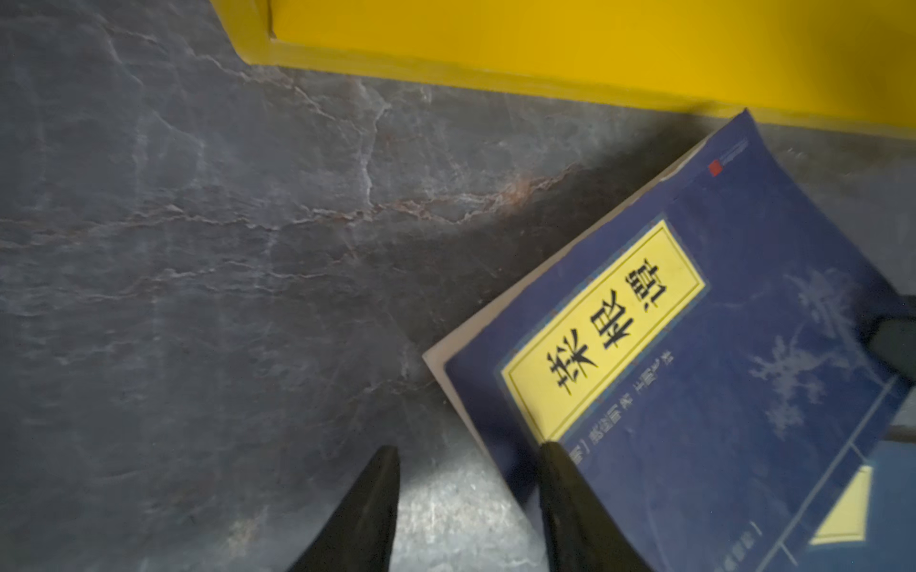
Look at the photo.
If someone blew on the book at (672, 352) from the side facing away from the middle of the photo, which way would it drift in the image, right or left?
Left.

Someone directly behind the camera, looking where it looks, wants to face the book. Should they turn right or left?
Right.

